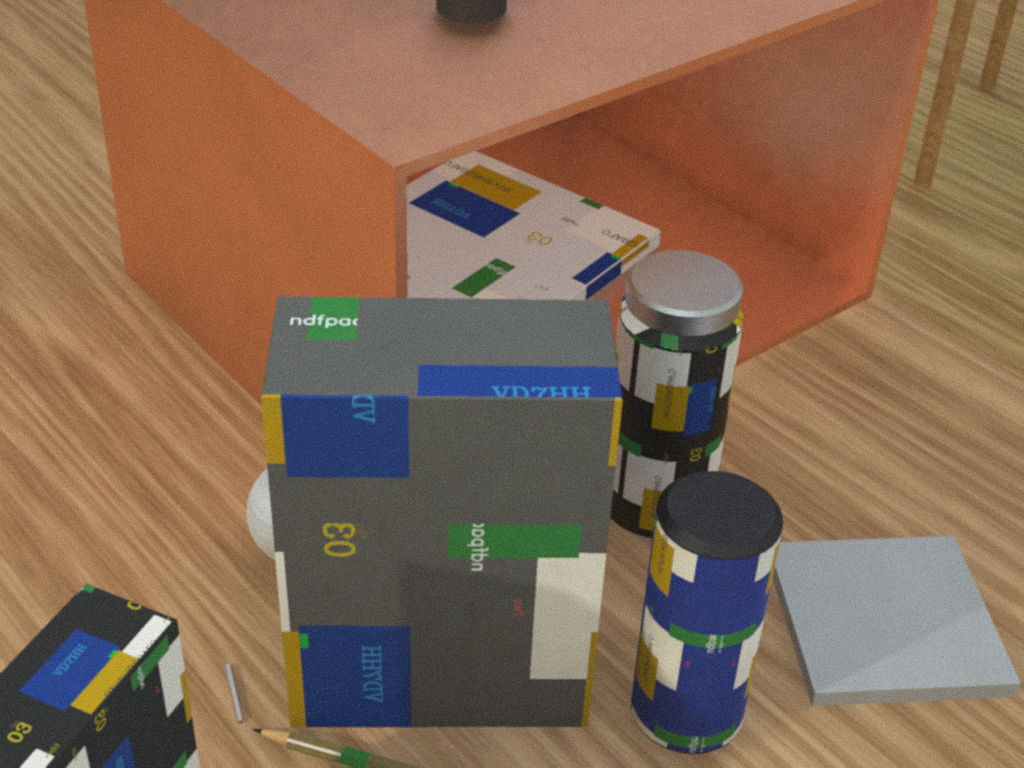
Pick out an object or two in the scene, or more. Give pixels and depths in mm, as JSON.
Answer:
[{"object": "box", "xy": [440, 506], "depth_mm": 603}]

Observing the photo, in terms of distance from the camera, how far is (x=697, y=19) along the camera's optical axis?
775mm

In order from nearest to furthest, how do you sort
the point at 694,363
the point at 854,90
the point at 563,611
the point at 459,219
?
1. the point at 563,611
2. the point at 694,363
3. the point at 854,90
4. the point at 459,219

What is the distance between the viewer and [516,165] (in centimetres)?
108.4

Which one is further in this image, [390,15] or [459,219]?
[459,219]

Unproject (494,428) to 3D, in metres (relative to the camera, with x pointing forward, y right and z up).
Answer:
(0.578, -0.007, -0.017)

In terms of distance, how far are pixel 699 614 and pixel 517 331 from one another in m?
0.14

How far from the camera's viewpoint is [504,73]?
2.361 ft

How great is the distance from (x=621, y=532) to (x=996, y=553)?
0.659 ft

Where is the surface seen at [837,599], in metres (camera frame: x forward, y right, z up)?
(0.751, 0.165, -0.109)

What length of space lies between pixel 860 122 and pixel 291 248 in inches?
14.94

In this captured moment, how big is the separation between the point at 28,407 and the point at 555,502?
1.297ft

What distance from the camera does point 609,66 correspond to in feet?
2.39

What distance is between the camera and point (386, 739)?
685 millimetres

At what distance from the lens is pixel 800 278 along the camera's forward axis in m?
0.98

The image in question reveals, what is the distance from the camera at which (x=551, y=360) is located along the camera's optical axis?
0.59 m

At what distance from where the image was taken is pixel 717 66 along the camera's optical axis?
1004 mm

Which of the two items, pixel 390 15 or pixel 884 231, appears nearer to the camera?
pixel 390 15
